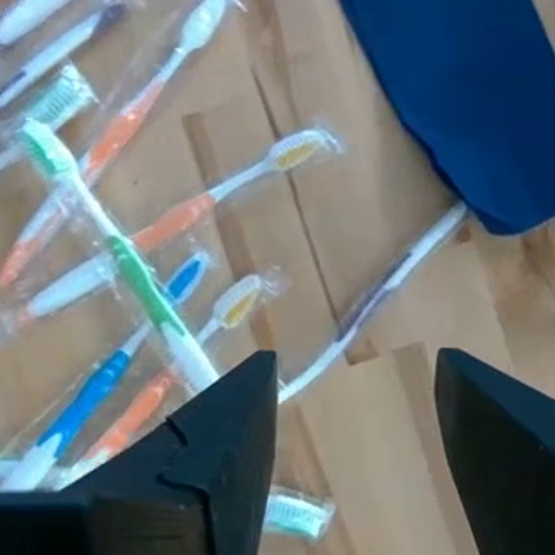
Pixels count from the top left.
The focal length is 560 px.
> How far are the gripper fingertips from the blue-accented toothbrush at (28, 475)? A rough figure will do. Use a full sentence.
The Euclidean distance from the gripper fingertips to the blue-accented toothbrush at (28, 475) is 0.24 m.
